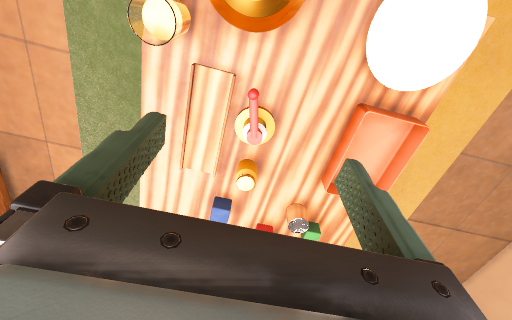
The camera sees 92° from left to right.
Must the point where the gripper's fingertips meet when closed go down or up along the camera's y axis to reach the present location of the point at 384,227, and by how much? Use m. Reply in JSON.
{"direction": "down", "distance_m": 0.035}

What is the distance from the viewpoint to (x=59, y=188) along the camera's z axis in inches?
2.87

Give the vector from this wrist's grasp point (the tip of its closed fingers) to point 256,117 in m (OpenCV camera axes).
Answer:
(0.001, -0.078, 0.334)

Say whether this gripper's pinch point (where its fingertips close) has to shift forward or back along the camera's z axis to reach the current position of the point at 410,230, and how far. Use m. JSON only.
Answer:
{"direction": "back", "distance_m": 0.047}

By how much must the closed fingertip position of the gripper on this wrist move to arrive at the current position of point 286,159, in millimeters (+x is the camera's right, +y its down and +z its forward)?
(77, 4, 469)

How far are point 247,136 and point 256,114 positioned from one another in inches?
2.05

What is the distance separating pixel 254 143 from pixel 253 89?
0.382 feet

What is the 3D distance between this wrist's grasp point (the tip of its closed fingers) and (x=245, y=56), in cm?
40.1

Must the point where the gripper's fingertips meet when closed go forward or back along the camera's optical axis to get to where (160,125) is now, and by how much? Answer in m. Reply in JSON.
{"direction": "back", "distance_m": 0.019}

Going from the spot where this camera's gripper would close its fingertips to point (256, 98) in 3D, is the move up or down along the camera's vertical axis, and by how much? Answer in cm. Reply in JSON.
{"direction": "up", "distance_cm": 10.8}

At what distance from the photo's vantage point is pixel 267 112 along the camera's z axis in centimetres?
54.0

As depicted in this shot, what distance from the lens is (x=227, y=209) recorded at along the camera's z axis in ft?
2.138

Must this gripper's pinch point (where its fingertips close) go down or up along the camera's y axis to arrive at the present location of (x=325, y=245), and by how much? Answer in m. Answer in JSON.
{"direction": "down", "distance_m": 0.029}

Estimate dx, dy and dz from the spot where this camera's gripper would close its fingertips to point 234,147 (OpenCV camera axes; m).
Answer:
(-0.053, -0.025, 0.454)

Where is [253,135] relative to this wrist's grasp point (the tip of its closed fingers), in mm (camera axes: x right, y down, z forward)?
(-5, -45, 353)

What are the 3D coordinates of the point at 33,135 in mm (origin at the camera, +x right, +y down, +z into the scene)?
(-1289, -142, 1426)

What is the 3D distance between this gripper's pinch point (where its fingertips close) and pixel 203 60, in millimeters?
416

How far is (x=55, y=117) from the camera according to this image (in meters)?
1.366

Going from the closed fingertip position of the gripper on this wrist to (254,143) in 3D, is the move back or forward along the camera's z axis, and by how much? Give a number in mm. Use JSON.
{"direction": "forward", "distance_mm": 366}
